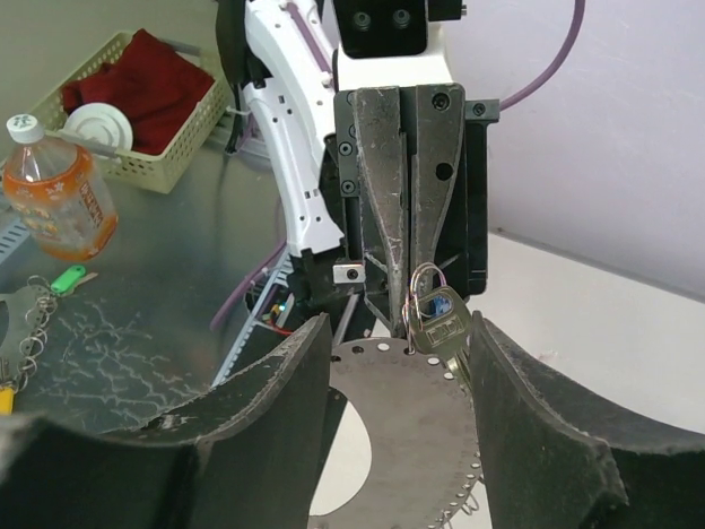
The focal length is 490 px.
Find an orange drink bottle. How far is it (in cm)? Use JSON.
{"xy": [57, 196], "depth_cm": 56.5}
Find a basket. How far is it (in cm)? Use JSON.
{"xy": [151, 111], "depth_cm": 80.2}
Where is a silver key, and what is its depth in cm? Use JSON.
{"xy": [440, 328], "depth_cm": 16.8}
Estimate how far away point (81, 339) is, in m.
0.604
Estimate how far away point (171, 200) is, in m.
0.752
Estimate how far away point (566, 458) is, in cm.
6.2
